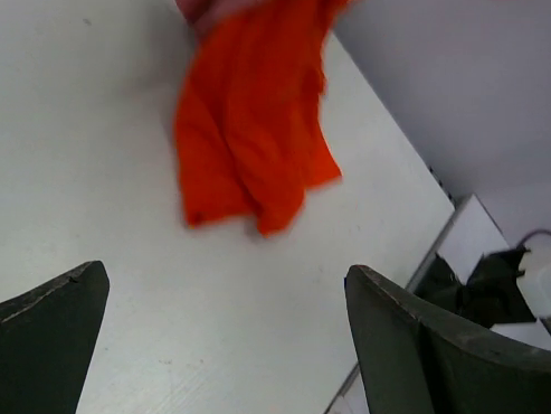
Q: How far from the camera would you say the surface at (263, 47) is?
A: 0.410 metres
Q: Is the surface at (68, 308) nearer the camera than the surface at (471, 104), or is it the reverse?
A: The surface at (68, 308)
Q: What's the 3D distance the surface at (68, 308) to the surface at (471, 104)?
A: 0.745 metres
Q: Distance of the surface at (263, 47) relative to the surface at (219, 177)?
A: 0.139 metres
Q: The surface at (18, 397) — depth?
A: 0.087 metres
